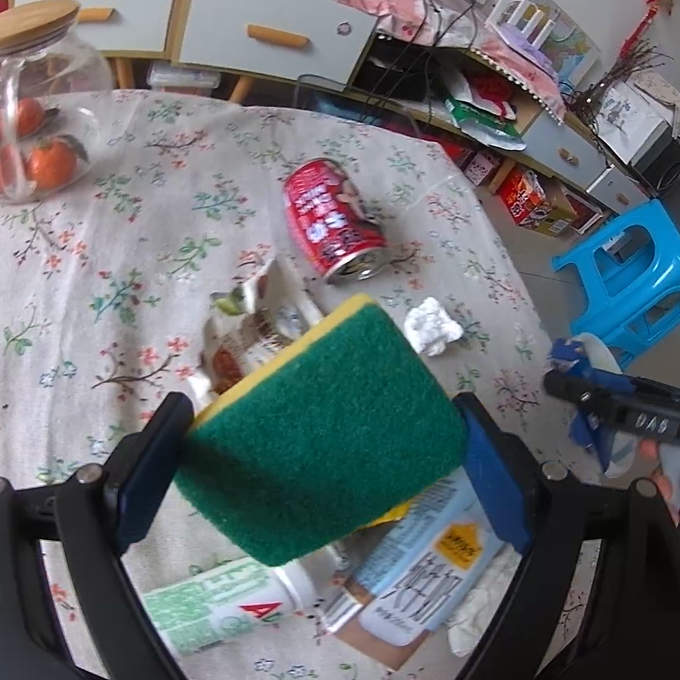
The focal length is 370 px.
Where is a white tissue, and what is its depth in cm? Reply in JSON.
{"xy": [430, 328], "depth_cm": 24.7}
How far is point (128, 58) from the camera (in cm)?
56.4
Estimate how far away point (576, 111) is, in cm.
97.6
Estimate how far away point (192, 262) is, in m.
0.225
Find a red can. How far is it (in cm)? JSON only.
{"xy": [331, 223], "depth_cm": 23.0}
